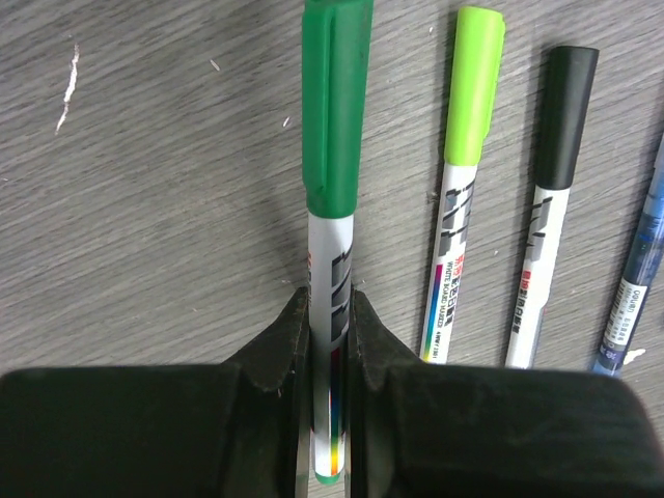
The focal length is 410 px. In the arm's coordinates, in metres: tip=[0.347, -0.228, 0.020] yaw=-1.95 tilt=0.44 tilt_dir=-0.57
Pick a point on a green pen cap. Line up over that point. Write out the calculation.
Green pen cap: pixel (480, 26)
Where the gripper would land: (326, 297)
Offset right in the picture: about 0.038 m
Offset up in the picture: about 0.088 m
Picture right, in the arm's axes = (cos(yaw), sin(yaw)) = (cos(-1.95), sin(-1.95)) = (-0.370, -0.929)
Picture up, in the arm's axes = (-sin(yaw), cos(yaw)) = (0.929, -0.370)
Move = offset right * picture right + offset up * picture up = 0.038 * (-0.370, -0.929) + 0.088 * (0.929, -0.370) = (0.068, -0.068) m
New position = tip + move = (0.347, -0.228) + (0.068, -0.068) = (0.415, -0.296) m
Distance to move = sqrt(0.068^2 + (-0.068)^2) = 0.096 m
Lined up before the move (within 0.02 m)? 0.096 >= 0.02, so no
